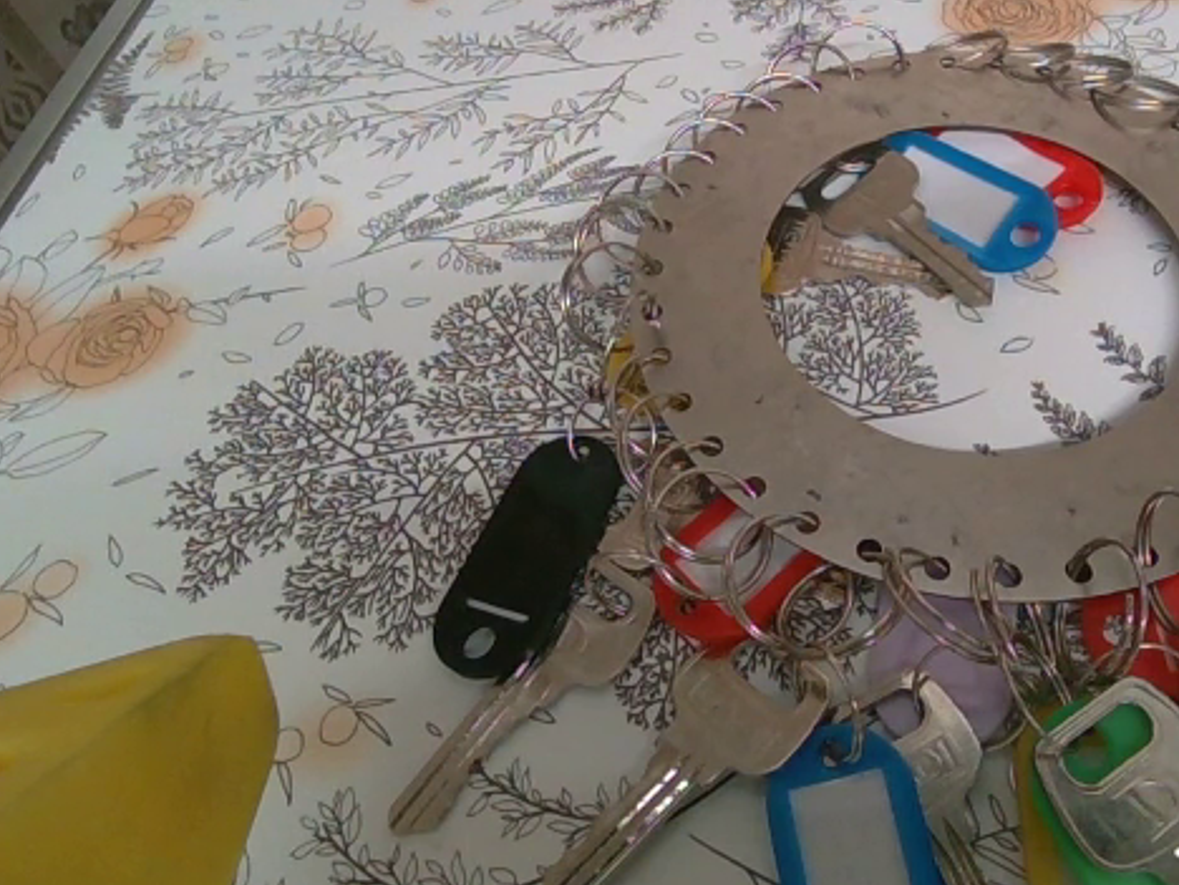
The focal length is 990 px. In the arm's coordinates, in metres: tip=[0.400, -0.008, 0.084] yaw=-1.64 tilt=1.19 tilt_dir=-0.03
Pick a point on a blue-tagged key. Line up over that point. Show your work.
Blue-tagged key: pixel (850, 835)
Spot straight below the gripper: (808, 851)
Gap right in the image: about 0.007 m
Gap up in the image: about 0.001 m
Image right, in the arm's axes = (cos(yaw), sin(yaw)) = (cos(-1.64), sin(-1.64)) = (-0.069, -0.998)
Image up, in the arm's axes = (-sin(yaw), cos(yaw)) = (0.998, -0.069)
Move = gap right * image right + gap up * image up = 0.007 * (-0.069, -0.998) + 0.001 * (0.998, -0.069) = (0.001, -0.007) m
Goal = tip + move = (0.400, -0.008) + (0.001, -0.007) = (0.401, -0.015) m
Length of the move = sqrt(0.001^2 + (-0.007)^2) = 0.007 m
Lined up before moving (within 0.02 m)? 0.007 < 0.02, so yes
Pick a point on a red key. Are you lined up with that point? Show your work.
Red key: pixel (706, 621)
Spot straight below the gripper: (808, 851)
Gap right in the image: about -0.015 m
Gap up in the image: about 0.035 m
Image right, in the arm's axes = (cos(yaw), sin(yaw)) = (cos(-1.64), sin(-1.64)) = (-0.069, -0.998)
Image up, in the arm's axes = (-sin(yaw), cos(yaw)) = (0.998, -0.069)
Move = gap right * image right + gap up * image up = -0.015 * (-0.069, -0.998) + 0.035 * (0.998, -0.069) = (0.036, 0.013) m
Goal = tip + move = (0.400, -0.008) + (0.036, 0.013) = (0.436, 0.005) m
Length of the move = sqrt(0.036^2 + 0.013^2) = 0.038 m
Lined up (within 0.02 m)? 0.038 >= 0.02, so no
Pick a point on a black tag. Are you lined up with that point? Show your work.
Black tag: pixel (505, 608)
Spot straight below the gripper: (808, 851)
Gap right in the image: about -0.050 m
Gap up in the image: about 0.038 m
Image right, in the arm's axes = (cos(yaw), sin(yaw)) = (cos(-1.64), sin(-1.64)) = (-0.069, -0.998)
Image up, in the arm's axes = (-sin(yaw), cos(yaw)) = (0.998, -0.069)
Move = gap right * image right + gap up * image up = -0.050 * (-0.069, -0.998) + 0.038 * (0.998, -0.069) = (0.041, 0.047) m
Goal = tip + move = (0.400, -0.008) + (0.041, 0.047) = (0.441, 0.039) m
Length of the move = sqrt(0.041^2 + 0.047^2) = 0.062 m
Lined up (within 0.02 m)? 0.062 >= 0.02, so no
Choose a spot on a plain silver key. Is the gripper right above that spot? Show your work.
Plain silver key: pixel (593, 646)
Spot straight below the gripper: (808, 851)
Gap right in the image: about -0.034 m
Gap up in the image: about 0.033 m
Image right, in the arm's axes = (cos(yaw), sin(yaw)) = (cos(-1.64), sin(-1.64)) = (-0.069, -0.998)
Image up, in the arm's axes = (-sin(yaw), cos(yaw)) = (0.998, -0.069)
Move = gap right * image right + gap up * image up = -0.034 * (-0.069, -0.998) + 0.033 * (0.998, -0.069) = (0.035, 0.032) m
Goal = tip + move = (0.400, -0.008) + (0.035, 0.032) = (0.435, 0.024) m
Length of the move = sqrt(0.035^2 + 0.032^2) = 0.047 m
Lined up (within 0.02 m)? 0.047 >= 0.02, so no
